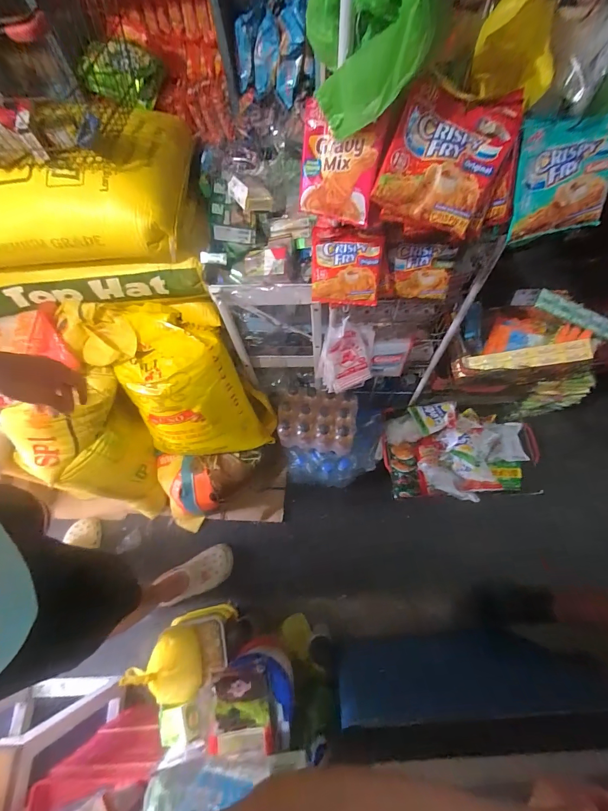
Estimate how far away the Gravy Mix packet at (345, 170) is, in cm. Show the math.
Endpoints: (386, 113), (361, 227)
Physical size ≈ 15.2 cm
Size in pixels = √((386 - 361)² + (227 - 113)²) = 117 px
Focal length ≈ 360 px
Distance from the camera = focal length · physical size / size in pixels = 360 · 15.2 / 117 = 46.8 cm
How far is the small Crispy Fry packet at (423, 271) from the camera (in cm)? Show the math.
Endpoints: (388, 260), (455, 260)
Physical size ≈ 12.1 cm
Size in pixels = 455 - 388 = 67 px
Distance from the camera = focal length · physical size / size in pixels = 360 · 12.1 / 67 = 65.0 cm
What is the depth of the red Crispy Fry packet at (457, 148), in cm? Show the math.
Endpoints: (515, 92), (458, 241)
Physical size ≈ 19.5 cm
Size in pixels = √((515 - 458)² + (241 - 92)²) = 160 px
Distance from the camera = focal length · physical size / size in pixels = 360 · 19.5 / 160 = 43.9 cm
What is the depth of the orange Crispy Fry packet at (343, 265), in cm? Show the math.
Endpoints: (346, 227), (346, 305)
Physical size ≈ 13.5 cm
Size in pixels = 305 - 227 = 78 px
Distance from the camera = focal length · physical size / size in pixels = 360 · 13.5 / 78 = 62.3 cm
